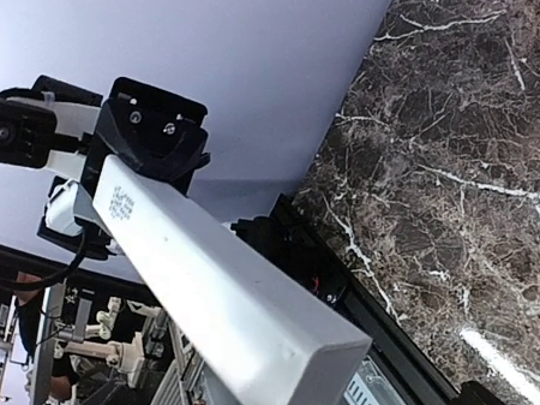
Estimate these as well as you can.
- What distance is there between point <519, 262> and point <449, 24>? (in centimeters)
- 37.0 centimetres
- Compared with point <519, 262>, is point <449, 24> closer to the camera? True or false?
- false
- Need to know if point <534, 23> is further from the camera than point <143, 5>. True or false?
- false
